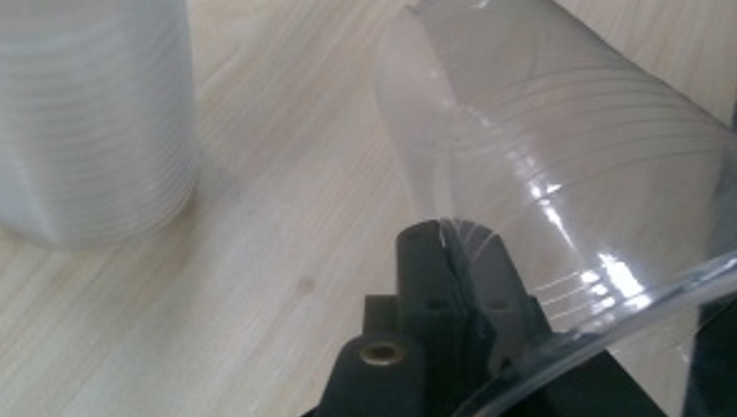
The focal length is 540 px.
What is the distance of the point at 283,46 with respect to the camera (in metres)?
0.243

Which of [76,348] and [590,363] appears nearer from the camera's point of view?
[590,363]

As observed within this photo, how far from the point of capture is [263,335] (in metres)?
0.180

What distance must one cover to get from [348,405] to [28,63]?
0.096m

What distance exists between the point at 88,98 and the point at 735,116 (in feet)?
1.077

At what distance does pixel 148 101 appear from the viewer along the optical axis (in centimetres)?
14.0

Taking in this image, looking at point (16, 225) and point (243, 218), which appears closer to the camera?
point (16, 225)

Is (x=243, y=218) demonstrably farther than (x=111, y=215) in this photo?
Yes

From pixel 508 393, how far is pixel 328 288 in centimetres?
12.9

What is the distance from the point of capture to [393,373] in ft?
0.220

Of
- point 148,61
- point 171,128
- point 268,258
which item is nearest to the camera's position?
point 148,61

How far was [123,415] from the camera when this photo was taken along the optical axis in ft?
0.521

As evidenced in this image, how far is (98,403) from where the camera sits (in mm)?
159

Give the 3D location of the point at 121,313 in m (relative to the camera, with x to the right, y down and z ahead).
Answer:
(-0.078, 0.033, 0.173)

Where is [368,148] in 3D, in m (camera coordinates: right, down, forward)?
(0.000, -0.025, 0.227)

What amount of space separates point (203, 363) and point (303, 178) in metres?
0.078

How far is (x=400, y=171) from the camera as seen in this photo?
225 millimetres

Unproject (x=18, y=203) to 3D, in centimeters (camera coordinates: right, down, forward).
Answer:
(-9.9, -0.1, 15.6)

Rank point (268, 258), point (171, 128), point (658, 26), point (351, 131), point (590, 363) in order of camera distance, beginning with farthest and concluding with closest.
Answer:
point (658, 26)
point (351, 131)
point (268, 258)
point (171, 128)
point (590, 363)

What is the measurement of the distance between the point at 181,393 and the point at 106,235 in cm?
5.5

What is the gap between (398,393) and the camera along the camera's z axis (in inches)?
2.46

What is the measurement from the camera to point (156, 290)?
179 mm

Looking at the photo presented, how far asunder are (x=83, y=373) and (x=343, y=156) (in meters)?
0.119
